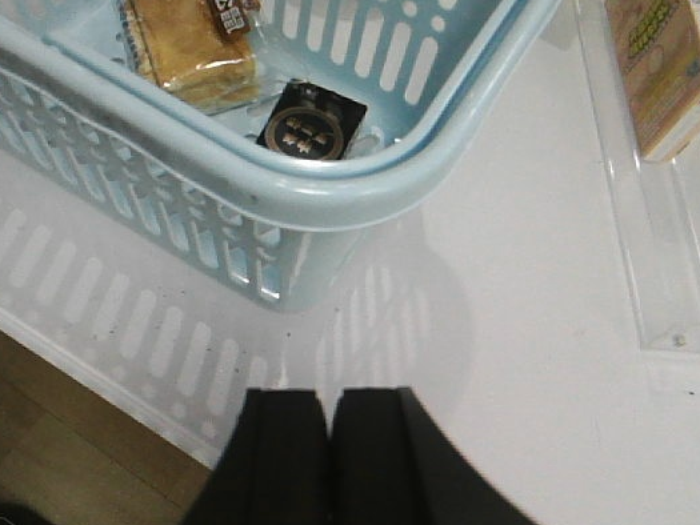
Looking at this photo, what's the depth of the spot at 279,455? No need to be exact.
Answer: Maybe 9 cm.
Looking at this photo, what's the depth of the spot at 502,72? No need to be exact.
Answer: Maybe 25 cm.
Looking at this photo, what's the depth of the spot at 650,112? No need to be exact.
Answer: Maybe 47 cm.
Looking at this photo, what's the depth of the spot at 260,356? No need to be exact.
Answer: Maybe 37 cm.
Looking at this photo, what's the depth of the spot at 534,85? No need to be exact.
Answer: Maybe 50 cm.
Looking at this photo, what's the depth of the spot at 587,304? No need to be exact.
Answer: Maybe 42 cm.
